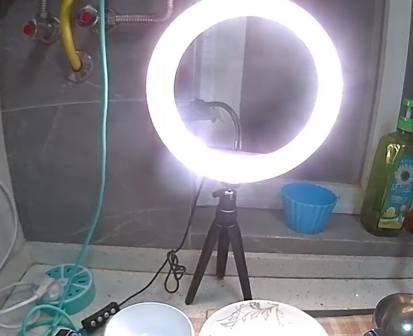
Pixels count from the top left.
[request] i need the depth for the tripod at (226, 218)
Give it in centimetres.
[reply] around 47.7 centimetres
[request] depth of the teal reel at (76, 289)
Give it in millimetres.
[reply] around 504 millimetres
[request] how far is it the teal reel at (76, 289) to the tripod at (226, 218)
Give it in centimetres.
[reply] around 28.9 centimetres
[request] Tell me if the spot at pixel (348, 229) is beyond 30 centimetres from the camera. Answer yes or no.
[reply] yes
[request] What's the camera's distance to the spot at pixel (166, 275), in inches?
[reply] around 23.4 inches
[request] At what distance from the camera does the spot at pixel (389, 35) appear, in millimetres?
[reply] around 567 millimetres
